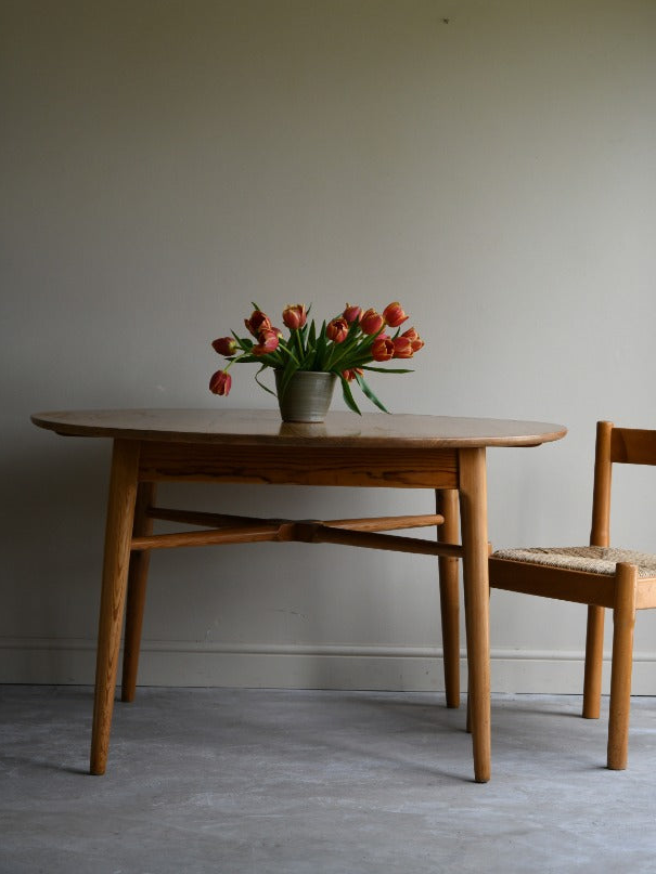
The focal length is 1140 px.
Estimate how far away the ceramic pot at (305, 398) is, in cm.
258.4
